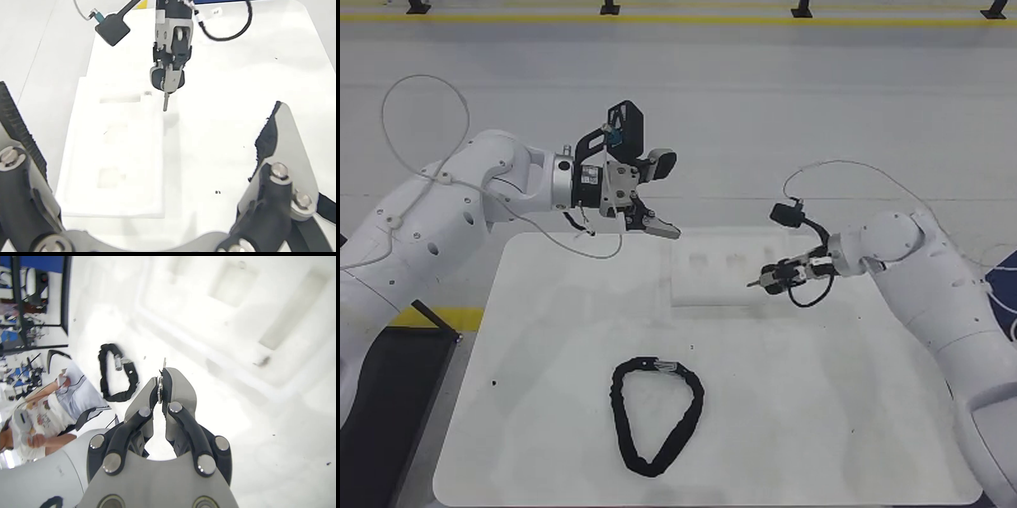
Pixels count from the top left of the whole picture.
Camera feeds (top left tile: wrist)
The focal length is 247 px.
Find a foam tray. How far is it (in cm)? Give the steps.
Pixel: (121, 145)
Opposite edges: (109, 84), (109, 216)
Size in pixels = 216 - 84 = 132 px
Real size ~ 27.9 cm
Distance from the camera = focal length * real size / size in pixels = 247 * 27.9 / 132 = 52.2 cm
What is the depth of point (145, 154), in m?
0.475
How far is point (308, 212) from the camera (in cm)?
7.6
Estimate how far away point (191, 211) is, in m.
0.441
